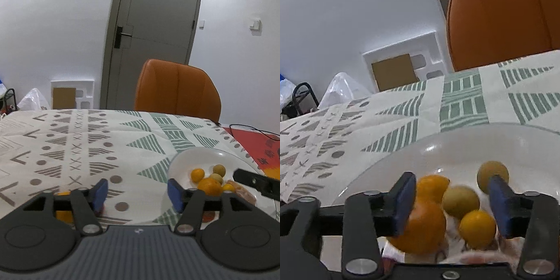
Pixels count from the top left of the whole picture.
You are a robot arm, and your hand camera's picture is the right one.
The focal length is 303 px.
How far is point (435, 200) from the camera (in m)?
0.216
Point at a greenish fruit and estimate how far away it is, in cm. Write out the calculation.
Position in the image: (461, 199)
Opposite edges: (444, 211), (474, 190)
Size in pixels = sqrt((474 - 444)**2 + (211 - 190)**2) = 37 px
Actual size ~ 2.5 cm
Distance from the camera = focal length * actual size / size in pixels = 303 * 2.5 / 37 = 20.5 cm
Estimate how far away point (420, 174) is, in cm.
25.1
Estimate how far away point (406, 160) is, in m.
0.256
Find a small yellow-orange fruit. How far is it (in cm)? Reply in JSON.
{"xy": [477, 228], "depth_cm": 17.9}
